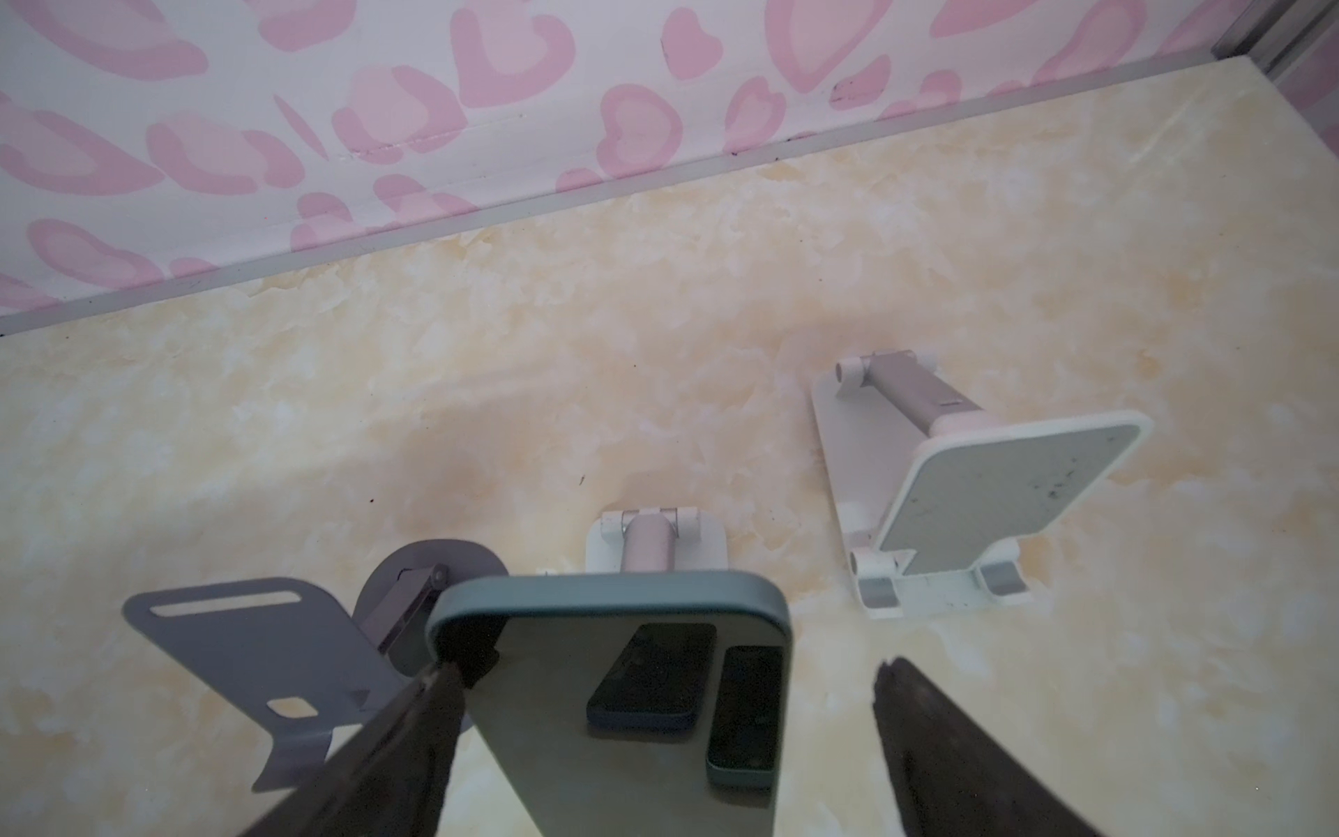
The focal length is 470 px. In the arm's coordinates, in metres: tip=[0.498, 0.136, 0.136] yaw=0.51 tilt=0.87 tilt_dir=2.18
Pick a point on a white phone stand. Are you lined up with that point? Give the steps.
White phone stand: pixel (946, 480)
Going straight down, the gripper lands at: (660, 688)
Error right in the image ≈ 0.083 m
Error up in the image ≈ 0.048 m
Image right, in the arm's axes = (cos(yaw), sin(yaw)) = (cos(0.51), sin(0.51)) = (0.873, 0.488)
Image up, in the arm's axes = (-sin(yaw), cos(yaw)) = (-0.488, 0.873)
Move = error right × image right + error up × image up = 0.083 × (0.873, 0.488) + 0.048 × (-0.488, 0.873) = (0.049, 0.082) m
New position = tip + move = (0.498, 0.136) + (0.049, 0.082) = (0.547, 0.218) m
Length of the move = √(0.049² + 0.082²) = 0.096 m
Lined up (within 0.02 m)? 0.096 ≥ 0.02, so no
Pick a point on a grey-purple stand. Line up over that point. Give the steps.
Grey-purple stand: pixel (267, 637)
Going straight down, the gripper lands at: (660, 688)
Error right in the image ≈ -0.120 m
Error up in the image ≈ 0.010 m
Image right, in the arm's axes = (cos(yaw), sin(yaw)) = (cos(0.51), sin(0.51)) = (0.873, 0.488)
Image up, in the arm's axes = (-sin(yaw), cos(yaw)) = (-0.488, 0.873)
Move = error right × image right + error up × image up = -0.120 × (0.873, 0.488) + 0.010 × (-0.488, 0.873) = (-0.110, -0.050) m
New position = tip + move = (0.498, 0.136) + (-0.110, -0.050) = (0.388, 0.086) m
Length of the move = √((-0.110)² + (-0.050)²) = 0.121 m
Lined up to begin with (within 0.02 m)? 0.121 ≥ 0.02, so no
